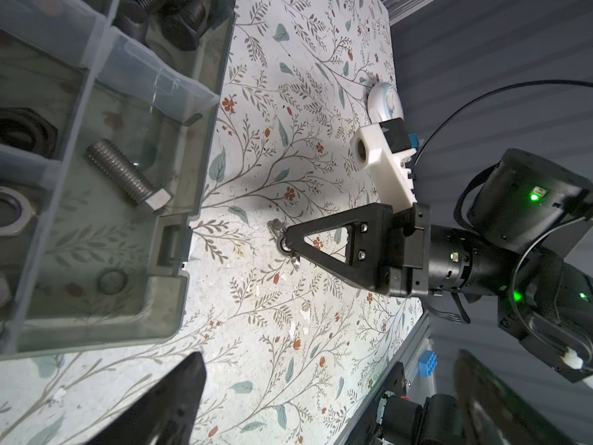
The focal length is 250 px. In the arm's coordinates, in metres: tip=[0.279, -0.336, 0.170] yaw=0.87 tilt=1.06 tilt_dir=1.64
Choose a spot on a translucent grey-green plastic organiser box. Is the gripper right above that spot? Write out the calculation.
Translucent grey-green plastic organiser box: pixel (55, 62)
Where the gripper would land: (161, 321)
Offset right in the image ≈ -0.076 m
Offset up in the image ≈ 0.149 m
Image right, in the arm's axes = (cos(yaw), sin(yaw)) = (cos(0.87), sin(0.87)) = (0.645, 0.764)
Image up, in the arm's axes = (-sin(yaw), cos(yaw)) = (-0.764, 0.645)
Move = offset right × image right + offset up × image up = -0.076 × (0.645, 0.764) + 0.149 × (-0.764, 0.645) = (-0.163, 0.038) m
Goal = tip + move = (0.279, -0.336) + (-0.163, 0.038) = (0.116, -0.298) m
Length of the move = √((-0.163)² + 0.038²) = 0.167 m
Lined up (within 0.02 m)? 0.167 ≥ 0.02, so no
